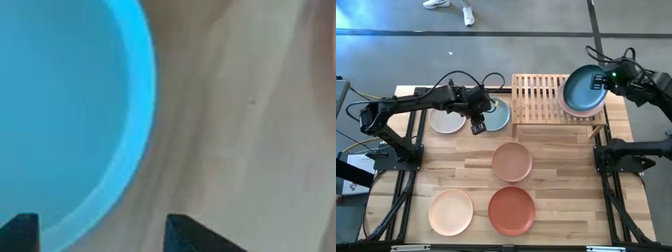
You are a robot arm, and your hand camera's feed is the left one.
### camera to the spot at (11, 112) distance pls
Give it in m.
It's 0.273 m away.

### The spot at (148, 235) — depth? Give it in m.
Around 0.274 m.

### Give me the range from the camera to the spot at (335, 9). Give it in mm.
It's 289 mm away.

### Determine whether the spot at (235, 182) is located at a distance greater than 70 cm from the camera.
no

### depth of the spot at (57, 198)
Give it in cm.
About 27.0 cm.

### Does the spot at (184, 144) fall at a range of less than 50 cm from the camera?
yes

